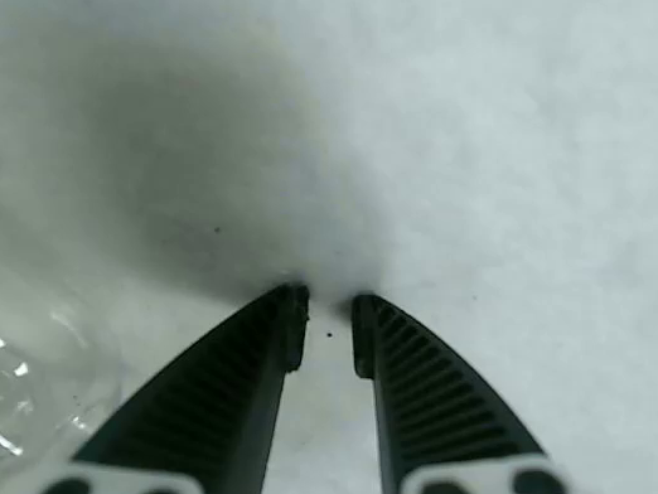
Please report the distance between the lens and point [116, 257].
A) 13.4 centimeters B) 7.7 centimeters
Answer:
A
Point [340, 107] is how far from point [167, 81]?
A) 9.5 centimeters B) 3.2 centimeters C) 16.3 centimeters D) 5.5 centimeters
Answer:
B
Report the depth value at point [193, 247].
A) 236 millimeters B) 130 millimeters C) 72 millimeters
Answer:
B
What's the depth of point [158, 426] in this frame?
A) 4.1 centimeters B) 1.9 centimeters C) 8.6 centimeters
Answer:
C
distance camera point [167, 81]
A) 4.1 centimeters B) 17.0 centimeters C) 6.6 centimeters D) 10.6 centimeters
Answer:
D
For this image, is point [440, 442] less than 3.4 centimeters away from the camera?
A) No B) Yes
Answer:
A
